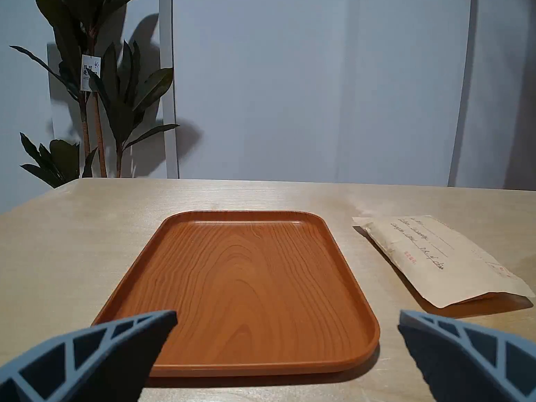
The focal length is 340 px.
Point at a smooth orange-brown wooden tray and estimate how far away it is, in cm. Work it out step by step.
Location: (264, 293)
Edges: (110, 295), (361, 290)
Span in the image = sqrt((361 - 110)^2 + (295 - 290)^2) = 251 px
Physical span ≈ 17.3 cm
Depth = focal length * physical span / span in the image = 340 * 17.3 / 251 = 23.4 cm
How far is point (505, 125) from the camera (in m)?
1.730
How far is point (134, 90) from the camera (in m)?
1.255
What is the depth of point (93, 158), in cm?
121.8
